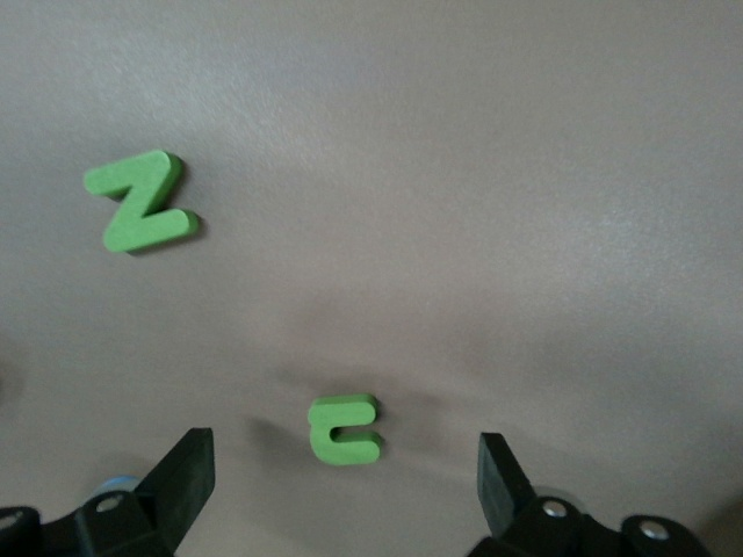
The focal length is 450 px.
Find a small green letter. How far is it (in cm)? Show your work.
Pixel: (337, 447)
Edges: (342, 395), (348, 465)
Apparent size = sqrt((348 - 342)^2 + (465 - 395)^2) = 70 px
Physical size ≈ 2.5 cm
Distance = focal length * physical size / apparent size = 450 * 2.5 / 70 = 16.1 cm
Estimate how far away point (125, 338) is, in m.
0.167
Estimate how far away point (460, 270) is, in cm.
15.8
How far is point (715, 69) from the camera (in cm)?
14.6
